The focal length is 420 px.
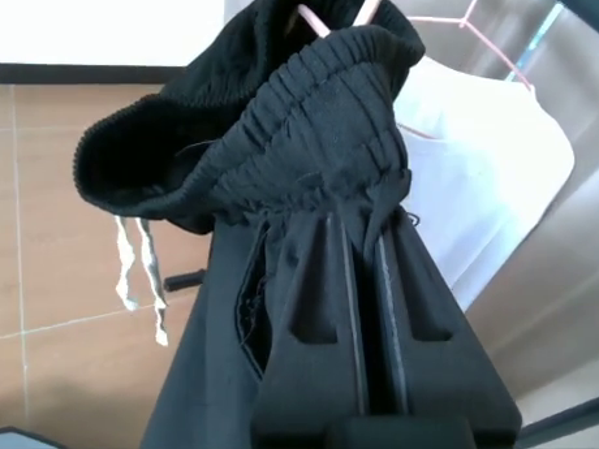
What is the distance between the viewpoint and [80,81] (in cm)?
182.9

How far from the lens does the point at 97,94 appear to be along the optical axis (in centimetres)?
176.0

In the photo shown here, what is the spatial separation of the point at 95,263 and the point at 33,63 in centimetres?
101.4

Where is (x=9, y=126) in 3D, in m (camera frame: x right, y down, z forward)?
(-1.023, -0.346, 1.537)

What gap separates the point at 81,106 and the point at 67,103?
0.165 feet

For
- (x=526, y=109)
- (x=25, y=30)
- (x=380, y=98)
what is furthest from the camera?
(x=25, y=30)

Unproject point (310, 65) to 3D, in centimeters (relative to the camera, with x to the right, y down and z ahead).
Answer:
(0.4, -4.9, 13.0)

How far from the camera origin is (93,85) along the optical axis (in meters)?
1.791

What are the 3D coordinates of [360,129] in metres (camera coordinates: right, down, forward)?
(0.018, -0.028, 0.124)

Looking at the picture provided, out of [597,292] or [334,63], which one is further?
[597,292]

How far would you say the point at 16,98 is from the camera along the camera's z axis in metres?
1.626

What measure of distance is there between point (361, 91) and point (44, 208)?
4.920 feet

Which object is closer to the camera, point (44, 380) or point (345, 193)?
point (345, 193)

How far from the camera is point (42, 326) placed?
1160mm

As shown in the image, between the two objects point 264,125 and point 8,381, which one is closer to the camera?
point 264,125

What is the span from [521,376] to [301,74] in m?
0.763

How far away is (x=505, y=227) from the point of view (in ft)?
2.027

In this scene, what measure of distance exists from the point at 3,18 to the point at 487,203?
189.2 centimetres

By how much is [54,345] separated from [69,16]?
1295 mm

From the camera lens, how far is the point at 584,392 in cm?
60.1

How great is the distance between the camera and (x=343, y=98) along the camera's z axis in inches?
5.01

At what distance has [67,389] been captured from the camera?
1.084 m

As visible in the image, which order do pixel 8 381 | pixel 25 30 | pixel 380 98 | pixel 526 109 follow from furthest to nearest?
1. pixel 25 30
2. pixel 8 381
3. pixel 526 109
4. pixel 380 98
